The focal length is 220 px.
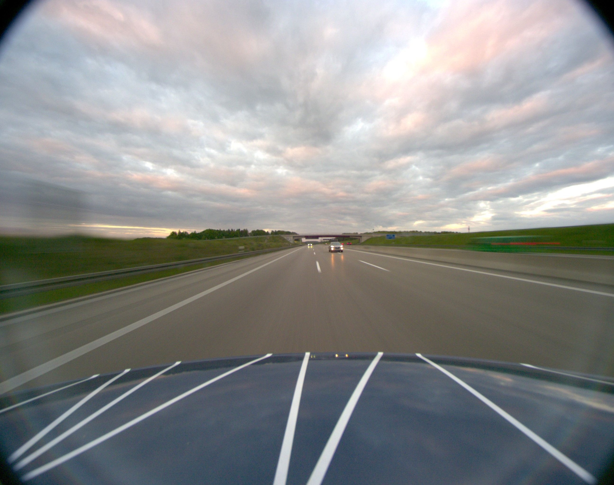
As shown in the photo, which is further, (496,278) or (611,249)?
(611,249)

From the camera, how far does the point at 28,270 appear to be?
7.70 m

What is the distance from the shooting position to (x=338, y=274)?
11183 millimetres

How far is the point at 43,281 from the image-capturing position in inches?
298

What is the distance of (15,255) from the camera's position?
7.90m

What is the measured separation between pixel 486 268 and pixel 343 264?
8356 millimetres

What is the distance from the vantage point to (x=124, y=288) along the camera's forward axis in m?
8.56

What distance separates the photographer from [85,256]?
33.3 ft

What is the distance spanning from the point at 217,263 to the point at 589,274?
1927 cm

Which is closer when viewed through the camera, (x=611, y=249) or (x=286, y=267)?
(x=286, y=267)

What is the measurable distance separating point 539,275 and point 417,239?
65.1 meters

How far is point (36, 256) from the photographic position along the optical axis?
852cm

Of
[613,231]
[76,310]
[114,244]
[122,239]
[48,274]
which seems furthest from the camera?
[613,231]

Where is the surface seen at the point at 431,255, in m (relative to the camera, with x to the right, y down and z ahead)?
(9.20, 0.79, 16.09)

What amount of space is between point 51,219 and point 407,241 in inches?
3107

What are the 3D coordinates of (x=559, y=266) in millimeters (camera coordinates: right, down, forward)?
(9030, 766, 7733)

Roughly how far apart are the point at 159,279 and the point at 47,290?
4.59 m

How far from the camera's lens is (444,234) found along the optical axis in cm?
5686

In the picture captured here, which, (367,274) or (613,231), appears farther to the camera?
(613,231)

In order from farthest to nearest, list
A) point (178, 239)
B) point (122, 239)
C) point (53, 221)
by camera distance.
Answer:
point (178, 239), point (122, 239), point (53, 221)

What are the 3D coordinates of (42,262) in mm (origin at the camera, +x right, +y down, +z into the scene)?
(-10466, 698, 8501)

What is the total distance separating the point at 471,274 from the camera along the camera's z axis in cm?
1006

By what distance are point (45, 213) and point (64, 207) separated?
0.60 meters
